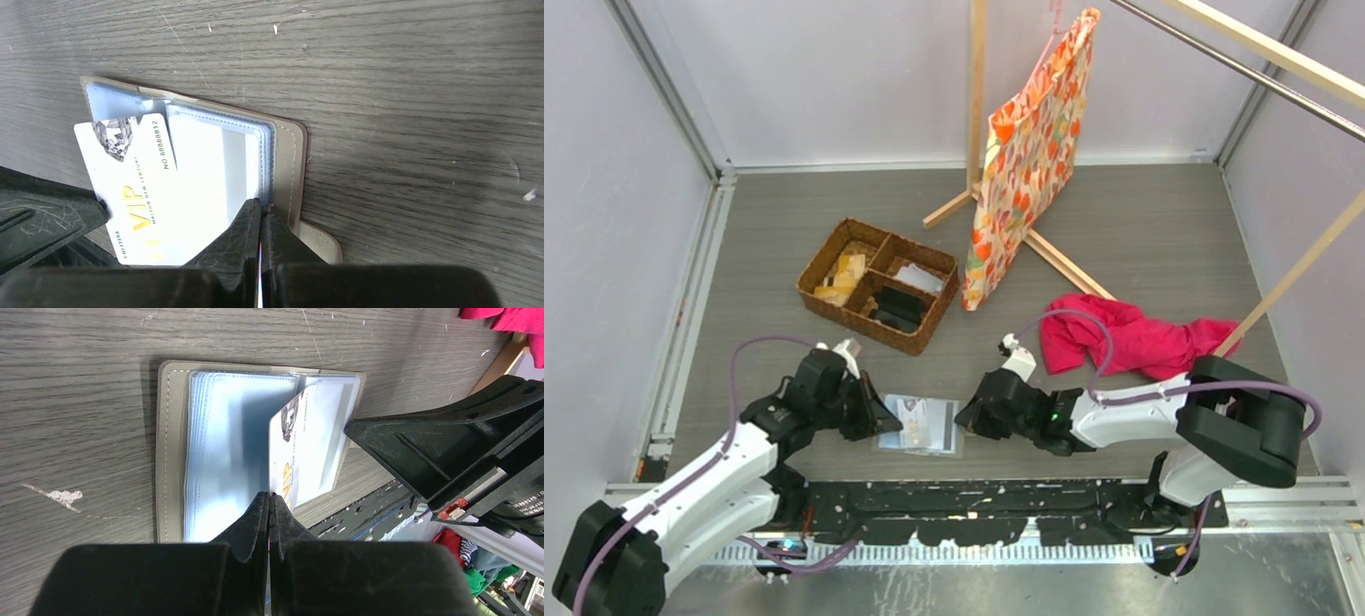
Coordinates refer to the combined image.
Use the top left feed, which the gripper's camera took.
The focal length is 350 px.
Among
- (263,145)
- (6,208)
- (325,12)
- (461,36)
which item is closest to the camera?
(461,36)

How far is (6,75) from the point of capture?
1.057ft

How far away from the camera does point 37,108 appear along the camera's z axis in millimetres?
298

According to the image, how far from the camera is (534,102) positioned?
0.284 ft

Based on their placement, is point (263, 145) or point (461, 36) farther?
point (263, 145)

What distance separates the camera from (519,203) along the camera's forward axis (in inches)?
3.71

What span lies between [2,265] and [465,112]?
221mm

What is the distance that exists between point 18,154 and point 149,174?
0.953 ft

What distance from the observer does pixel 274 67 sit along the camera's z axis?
13.2 centimetres

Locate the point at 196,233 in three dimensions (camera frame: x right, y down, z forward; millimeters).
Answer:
(-40, 42, 179)

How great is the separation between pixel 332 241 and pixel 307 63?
6.9cm

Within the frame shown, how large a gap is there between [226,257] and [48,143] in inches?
11.46

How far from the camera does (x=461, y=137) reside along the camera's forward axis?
0.099 metres

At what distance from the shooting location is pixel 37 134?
1.037 feet

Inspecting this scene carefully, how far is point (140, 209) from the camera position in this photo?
186mm

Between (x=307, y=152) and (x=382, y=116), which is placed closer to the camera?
(x=382, y=116)

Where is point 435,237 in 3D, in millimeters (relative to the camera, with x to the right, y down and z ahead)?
(53, 27, 111)
